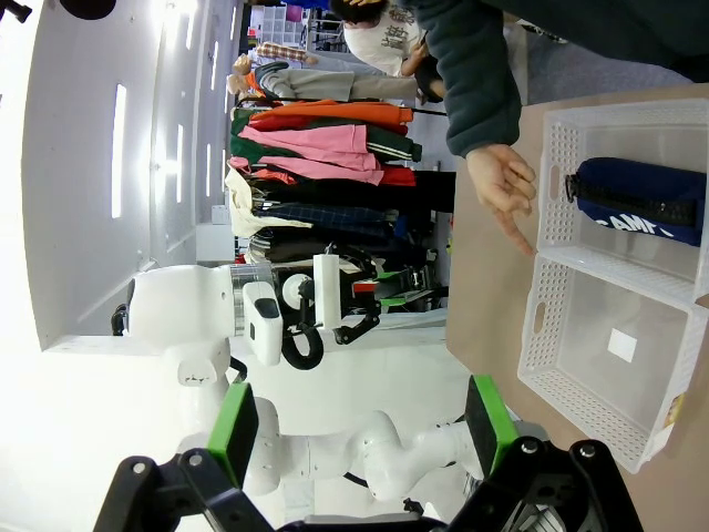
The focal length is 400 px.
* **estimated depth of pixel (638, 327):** 445 mm
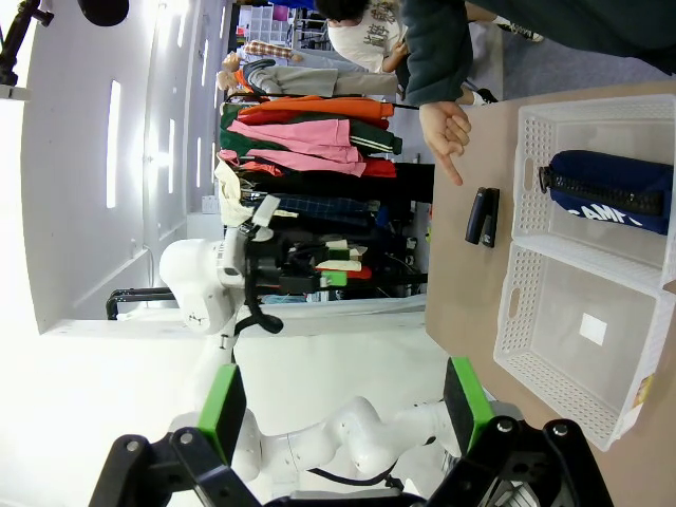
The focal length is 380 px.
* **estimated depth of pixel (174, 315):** 2011 mm
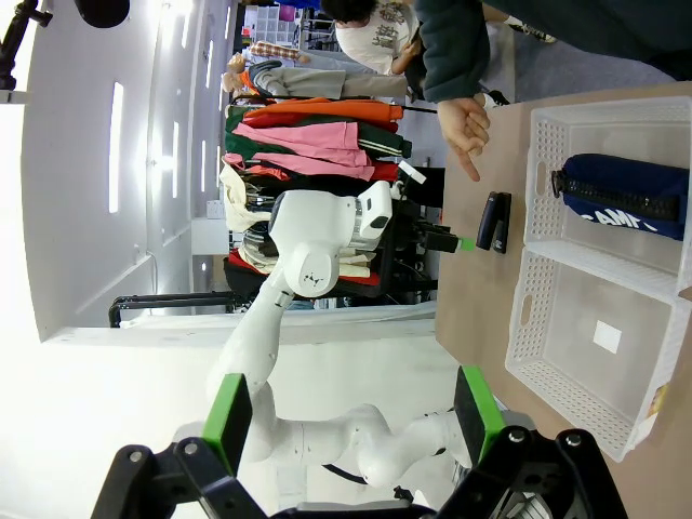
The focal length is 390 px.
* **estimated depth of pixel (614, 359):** 457 mm
